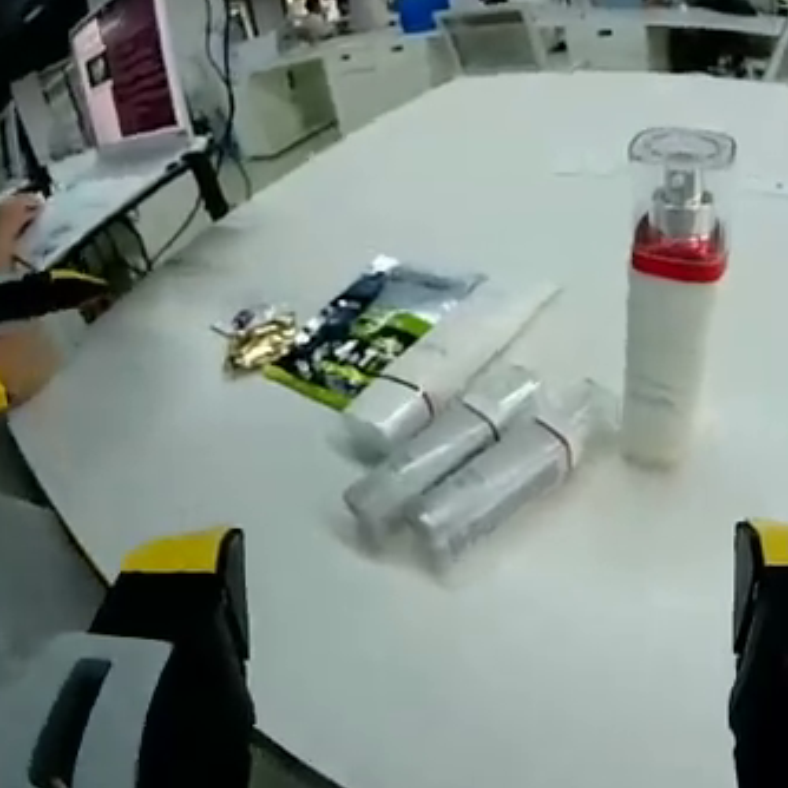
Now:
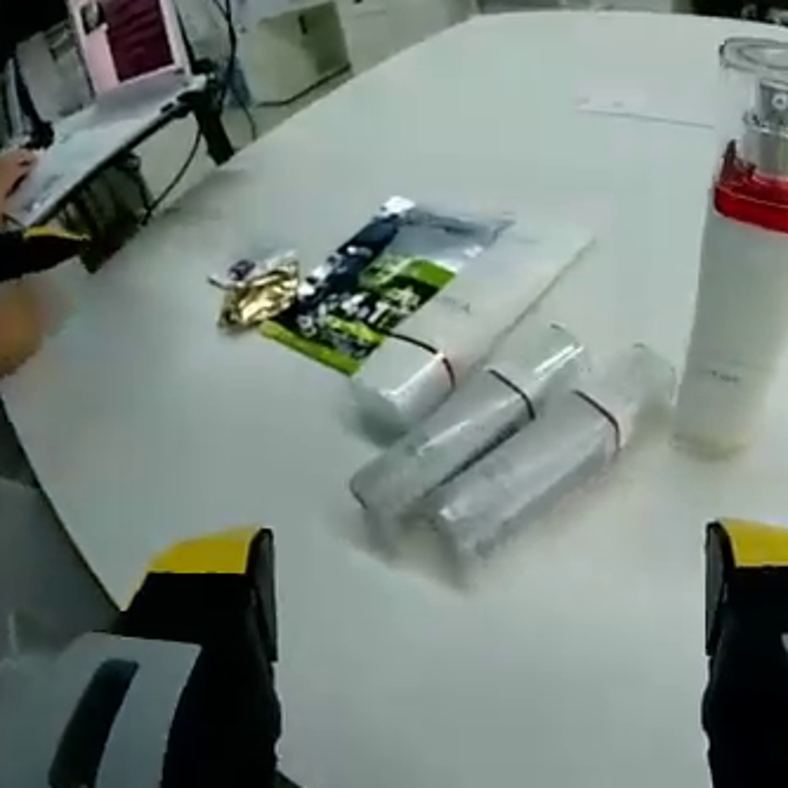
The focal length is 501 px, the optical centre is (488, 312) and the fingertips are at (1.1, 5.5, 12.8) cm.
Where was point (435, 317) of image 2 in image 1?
[416, 360]
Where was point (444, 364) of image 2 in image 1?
[424, 399]
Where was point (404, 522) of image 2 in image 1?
[390, 525]
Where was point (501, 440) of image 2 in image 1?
[470, 458]
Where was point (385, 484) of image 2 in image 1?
[374, 496]
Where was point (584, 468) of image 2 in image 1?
[538, 481]
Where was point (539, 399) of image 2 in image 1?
[503, 426]
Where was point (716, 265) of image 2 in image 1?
[637, 313]
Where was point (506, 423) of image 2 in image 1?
[475, 445]
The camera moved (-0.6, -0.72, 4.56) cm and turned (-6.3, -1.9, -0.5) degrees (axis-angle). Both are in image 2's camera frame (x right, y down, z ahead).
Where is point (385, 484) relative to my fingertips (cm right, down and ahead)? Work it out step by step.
Same point in image 1: (374, 496)
Lens distortion: small
With the camera's turn undone = (374, 496) rotated by (6.3, 1.9, 0.5) degrees = (394, 434)
Parallax in y = 434 - 484 = -50 px
Pixels from centre = 434 - 312 = 122 px
Depth = (focal length * move down - pixels from centre * move ahead) / parallax = (501 * (-0.72) - 122 * 4.56) / (-50) = (-360.72 - 556.32) / (-50) = -917.04 / (-50) = 18.3 cm
Right of the camera ~ -4.0 cm
Down from the camera ~ 6.7 cm
From the fingertips = (right, down, depth) - fingertips = (-4.0, 6.7, 18.3) - (1.1, 5.5, 12.8) = (-5.1, 1.2, 5.5) cm
Is that point where the fingertips would close? no
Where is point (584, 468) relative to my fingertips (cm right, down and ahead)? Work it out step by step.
Same point in image 1: (538, 481)
Lens distortion: small
With the camera's turn undone = (538, 481) rotated by (6.3, 1.9, 0.5) degrees = (552, 423)
Parallax in y = 423 - 468 = -45 px
Pixels from centre = 423 - 312 = 111 px
Depth = (focal length * move down - pixels from centre * move ahead) / parallax = (501 * (-0.72) - 111 * 4.56) / (-45) = (-360.72 - 506.16) / (-45) = -866.88 / (-45) = 19.3 cm
Right of the camera ~ 3.9 cm
Down from the camera ~ 6.3 cm
From the fingertips = (right, down, depth) - fingertips = (3.9, 6.3, 19.3) - (1.1, 5.5, 12.8) = (2.8, 0.8, 6.5) cm
Is that point where the fingertips would close? no
